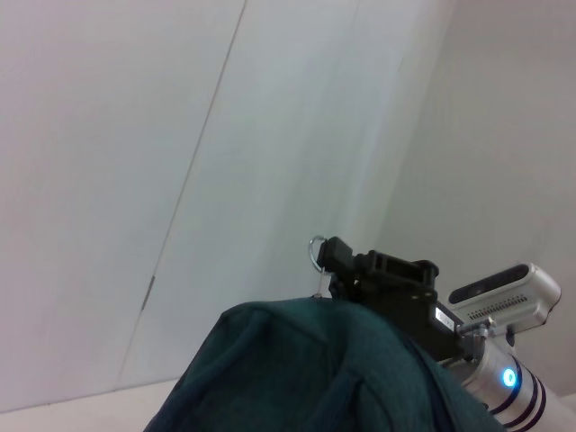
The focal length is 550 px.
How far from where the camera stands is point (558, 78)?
1454 mm

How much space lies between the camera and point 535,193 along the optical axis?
4.729 feet

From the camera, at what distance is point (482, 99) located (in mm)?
1494

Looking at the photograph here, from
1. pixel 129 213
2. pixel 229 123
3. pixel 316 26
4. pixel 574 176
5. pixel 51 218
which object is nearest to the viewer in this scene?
pixel 51 218

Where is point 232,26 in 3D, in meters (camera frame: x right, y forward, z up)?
(-0.058, 0.641, 0.223)

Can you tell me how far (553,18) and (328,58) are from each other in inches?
35.90

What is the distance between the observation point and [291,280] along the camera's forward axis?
1049 mm

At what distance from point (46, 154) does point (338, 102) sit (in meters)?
0.621

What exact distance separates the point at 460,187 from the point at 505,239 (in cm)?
17.8

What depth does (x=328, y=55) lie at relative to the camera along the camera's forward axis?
2.915 ft

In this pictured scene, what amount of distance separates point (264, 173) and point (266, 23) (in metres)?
0.215

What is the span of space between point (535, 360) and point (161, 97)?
1222 millimetres

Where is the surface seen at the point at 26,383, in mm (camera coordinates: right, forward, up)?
(-245, 530, -159)

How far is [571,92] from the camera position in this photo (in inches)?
56.84

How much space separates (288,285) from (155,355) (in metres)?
0.376

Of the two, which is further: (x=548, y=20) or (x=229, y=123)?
(x=548, y=20)

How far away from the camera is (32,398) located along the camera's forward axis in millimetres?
543

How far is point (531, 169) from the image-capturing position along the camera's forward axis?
1449 mm

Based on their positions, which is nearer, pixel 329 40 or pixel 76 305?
pixel 76 305

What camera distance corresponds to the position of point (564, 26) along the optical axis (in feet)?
4.800

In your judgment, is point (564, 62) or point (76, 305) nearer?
point (76, 305)

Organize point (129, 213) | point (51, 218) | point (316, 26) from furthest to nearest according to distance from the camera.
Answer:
point (316, 26), point (129, 213), point (51, 218)

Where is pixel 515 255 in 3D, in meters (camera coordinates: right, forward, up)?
(0.605, 1.439, -0.096)
